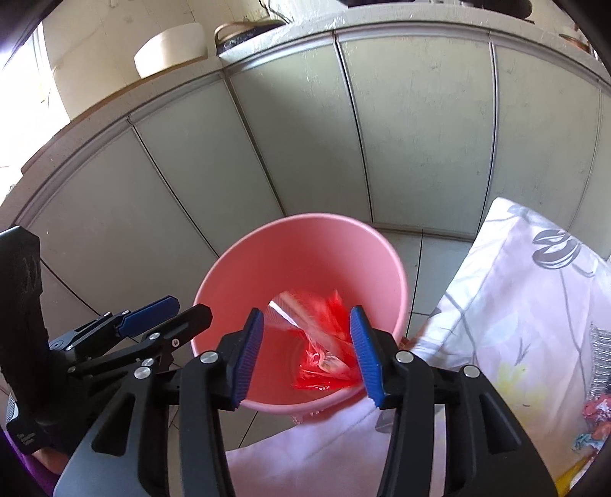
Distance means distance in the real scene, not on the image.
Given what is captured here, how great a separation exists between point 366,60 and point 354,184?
415mm

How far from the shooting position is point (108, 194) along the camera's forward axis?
0.374 metres

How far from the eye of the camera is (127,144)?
1.269 ft

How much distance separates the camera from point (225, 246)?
0.747 metres

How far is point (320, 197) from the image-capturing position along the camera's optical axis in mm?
868

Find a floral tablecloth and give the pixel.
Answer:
(527,306)

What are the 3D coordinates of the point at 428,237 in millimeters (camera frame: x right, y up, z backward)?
(455, 61, -800)

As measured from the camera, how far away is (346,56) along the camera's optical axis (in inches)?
17.22

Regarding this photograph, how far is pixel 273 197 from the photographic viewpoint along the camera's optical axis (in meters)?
0.939

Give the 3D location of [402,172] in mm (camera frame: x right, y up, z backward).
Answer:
(290, 247, -646)

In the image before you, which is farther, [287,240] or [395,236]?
[395,236]

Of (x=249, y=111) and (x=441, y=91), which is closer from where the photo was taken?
(x=441, y=91)

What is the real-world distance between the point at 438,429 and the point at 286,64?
78.0cm

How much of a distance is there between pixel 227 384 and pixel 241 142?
806 millimetres

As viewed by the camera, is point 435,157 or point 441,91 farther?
point 435,157

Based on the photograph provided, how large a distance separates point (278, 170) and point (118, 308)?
702mm

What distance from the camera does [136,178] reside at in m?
0.431

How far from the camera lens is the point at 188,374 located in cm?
6.4
